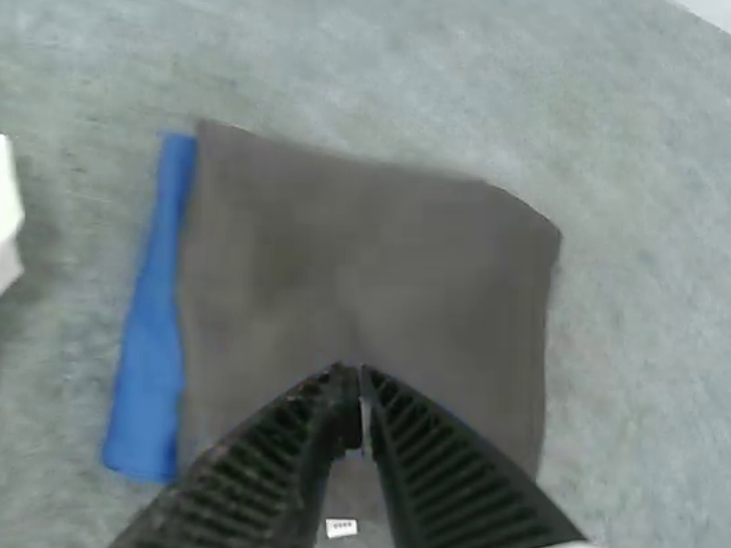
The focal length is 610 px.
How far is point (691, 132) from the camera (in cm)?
38.3
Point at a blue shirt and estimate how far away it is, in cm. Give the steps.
Position in the image: (161, 308)
Edge pixels: (137, 479), (169, 134)
Span in the image = sqrt((169 - 137)^2 + (479 - 134)^2) = 346 px
Physical span: about 13.7 cm
Depth = focal length * physical span / span in the image = 610 * 13.7 / 346 = 24.2 cm
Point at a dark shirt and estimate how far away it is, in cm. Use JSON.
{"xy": [374, 267], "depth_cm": 29.1}
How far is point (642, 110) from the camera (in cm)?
36.9
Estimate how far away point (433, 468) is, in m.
0.100
